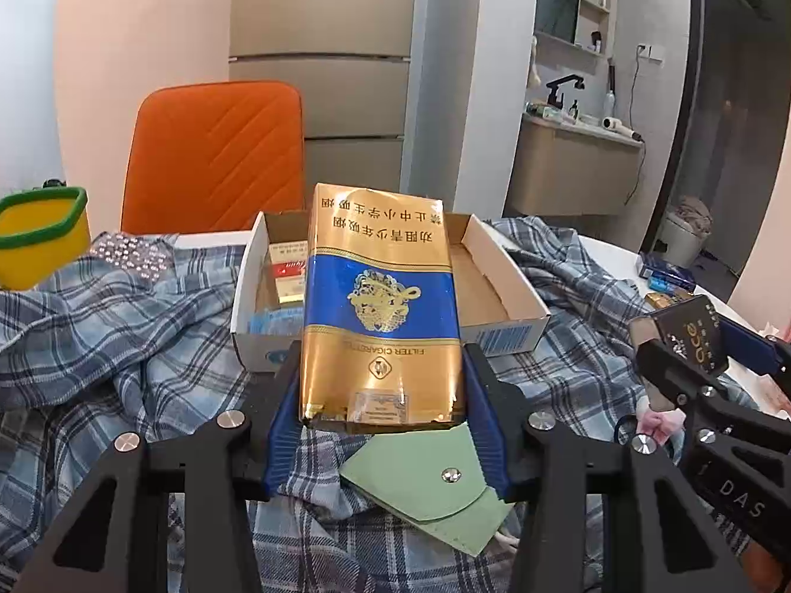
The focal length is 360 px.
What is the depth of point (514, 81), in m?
1.130
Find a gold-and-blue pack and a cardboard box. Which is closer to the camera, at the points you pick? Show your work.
Gold-and-blue pack: pixel (382, 354), depth ~ 10.5 cm
Cardboard box: pixel (496, 290), depth ~ 34.8 cm
Depths: 10.5 < 34.8
Closer to the camera: gold-and-blue pack
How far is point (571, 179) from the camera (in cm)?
140.1
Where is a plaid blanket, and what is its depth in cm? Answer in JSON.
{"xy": [135, 359], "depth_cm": 20.4}
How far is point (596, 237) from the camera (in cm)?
196.8
